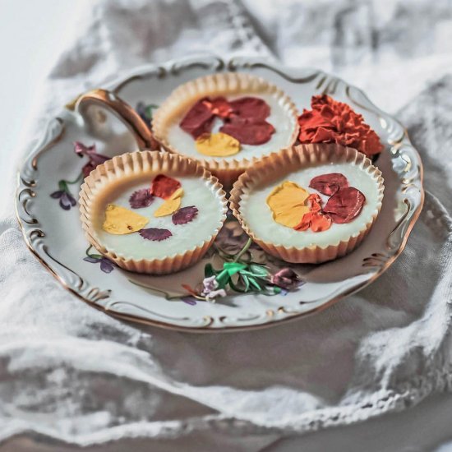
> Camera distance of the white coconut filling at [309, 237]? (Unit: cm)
Around 53.6 cm.
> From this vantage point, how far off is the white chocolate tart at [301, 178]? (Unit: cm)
Around 56.7 cm.
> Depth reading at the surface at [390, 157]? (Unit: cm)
Around 57.8 cm.
